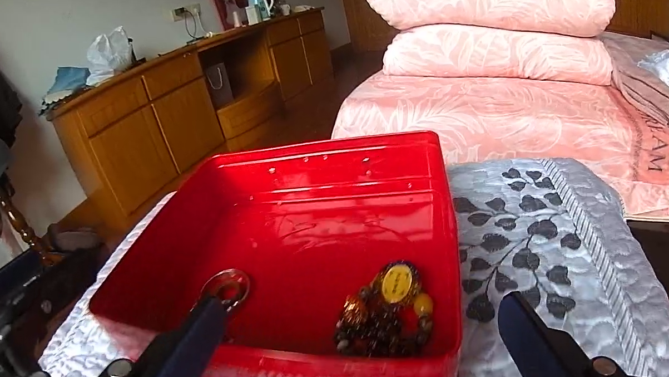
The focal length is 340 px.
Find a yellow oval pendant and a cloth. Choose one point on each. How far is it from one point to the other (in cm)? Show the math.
Yellow oval pendant: pixel (398, 283), depth ≈ 23.4 cm
Cloth: pixel (528, 264), depth ≈ 24.4 cm
Gap across the image ≈ 10.6 cm
Depth gap = 24.4 - 23.4 = 1.0 cm
Distance = √(gap across the image² + depth gap²) = √(10.6² + 1.0²) = 10.6 cm
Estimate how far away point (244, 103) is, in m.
1.94
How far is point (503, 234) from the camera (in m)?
0.28
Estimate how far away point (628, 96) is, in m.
0.61
